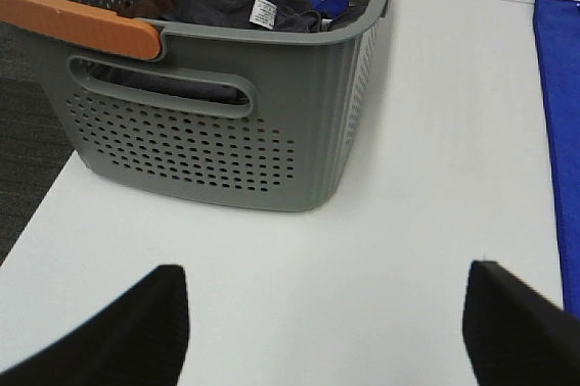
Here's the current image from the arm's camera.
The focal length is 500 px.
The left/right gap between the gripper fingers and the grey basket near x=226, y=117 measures 2.4 inches left.
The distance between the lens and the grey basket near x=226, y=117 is 13.1 inches.
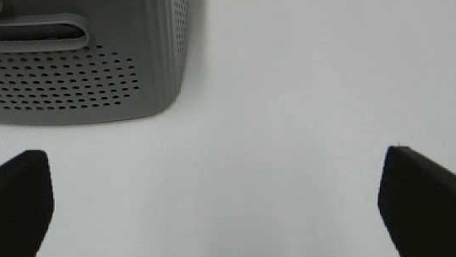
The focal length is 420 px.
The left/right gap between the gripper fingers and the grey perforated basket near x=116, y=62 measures 3.2 inches left.
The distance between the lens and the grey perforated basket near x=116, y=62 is 13.9 inches.
